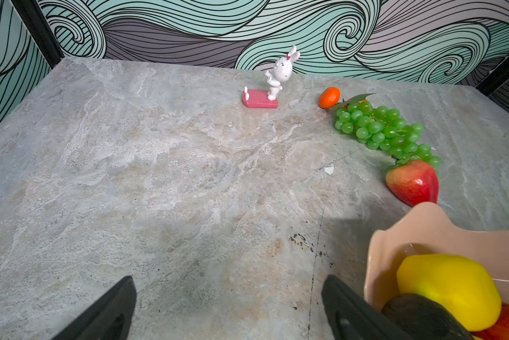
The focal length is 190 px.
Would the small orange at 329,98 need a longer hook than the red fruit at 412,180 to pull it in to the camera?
yes
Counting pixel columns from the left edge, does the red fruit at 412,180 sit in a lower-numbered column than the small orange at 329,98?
no
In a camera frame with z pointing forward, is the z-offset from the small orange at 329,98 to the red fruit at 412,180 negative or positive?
negative
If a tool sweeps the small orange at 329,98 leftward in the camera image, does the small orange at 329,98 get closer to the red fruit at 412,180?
no
